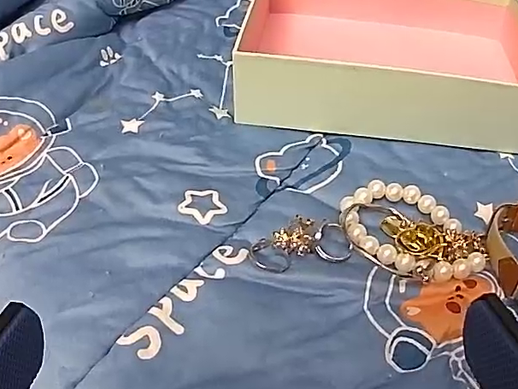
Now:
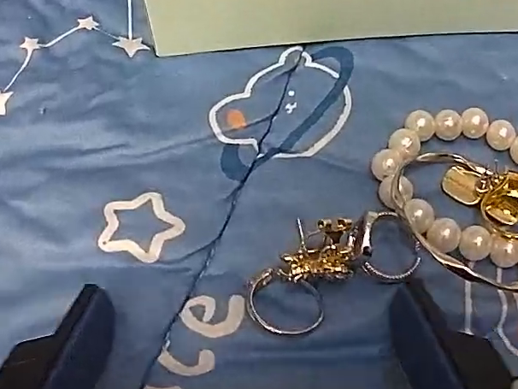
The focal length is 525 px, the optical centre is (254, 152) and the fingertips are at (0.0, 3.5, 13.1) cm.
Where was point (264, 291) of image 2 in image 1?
[261, 250]
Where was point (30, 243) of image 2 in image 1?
[140, 200]
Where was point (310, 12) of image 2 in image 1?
[332, 115]
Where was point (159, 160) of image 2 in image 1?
[222, 176]
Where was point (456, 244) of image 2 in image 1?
[374, 251]
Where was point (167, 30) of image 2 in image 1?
[242, 108]
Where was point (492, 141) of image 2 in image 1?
[420, 207]
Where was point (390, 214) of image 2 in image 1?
[337, 227]
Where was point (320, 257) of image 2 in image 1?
[293, 237]
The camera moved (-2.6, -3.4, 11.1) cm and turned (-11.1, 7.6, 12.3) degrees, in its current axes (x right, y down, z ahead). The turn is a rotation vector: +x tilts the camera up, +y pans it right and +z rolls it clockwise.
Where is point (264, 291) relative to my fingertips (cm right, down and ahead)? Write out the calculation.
Same point in image 1: (261, 250)
Lens distortion: small
Corrected for the turn = (261, 250) rotated by (11.1, -7.6, -12.3) degrees = (202, 152)
Disparity in y = 152 - 291 = -139 px
Pixels from centre = 152 - 152 = 0 px
Depth = (focal length * move down - pixels from centre * move ahead) / disparity = (525 * (-3.4) - 0 * 11.1) / (-139) = (-1785 - 0) / (-139) = -1785 / (-139) = 12.8 cm
Right of the camera = (x - centre x) * depth / focal length = (264 - 254) * 12.8 / 525 = 0.2 cm
Down from the camera = (y - centre y) * depth / focal length = (291 - 152) * 12.8 / 525 = 3.4 cm
From the fingertips = (right, down, depth) - fingertips = (0.2, 3.4, 12.8) - (0.0, 3.5, 13.1) = (0.2, -0.1, -0.3) cm
Between the fingers? yes
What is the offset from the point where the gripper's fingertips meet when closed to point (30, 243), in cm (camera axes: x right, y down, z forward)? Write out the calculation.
Same point in image 1: (140, 200)
Lens distortion: noticeable, but triangulation still works here
Corrected for the turn = (140, 200) rotated by (11.1, -7.6, -12.3) degrees = (68, 130)
Disparity in y = 130 - 243 = -113 px
Pixels from centre = 130 - 152 = -22 px
Depth = (focal length * move down - pixels from centre * move ahead) / disparity = (525 * (-3.4) - (-22) * 11.1) / (-113) = (-1785 - (-244.2)) / (-113) = -1540.8 / (-113) = 13.6 cm
Right of the camera ≈ -6.3 cm
Down from the camera ≈ 2.6 cm
From the fingertips = (right, down, depth) - fingertips = (-6.3, 2.6, 13.6) - (0.0, 3.5, 13.1) = (-6.3, -0.9, 0.5) cm
Between the fingers? no
